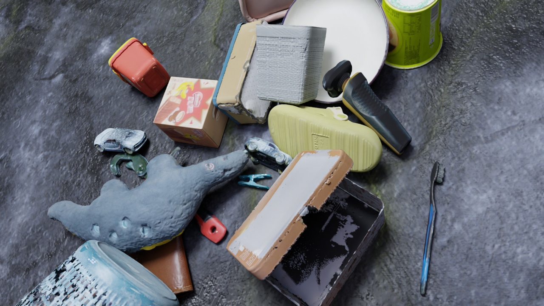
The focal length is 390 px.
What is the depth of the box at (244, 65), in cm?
67.0
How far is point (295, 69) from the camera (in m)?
0.567
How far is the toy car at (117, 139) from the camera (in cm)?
71.9
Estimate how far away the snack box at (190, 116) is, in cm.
67.9
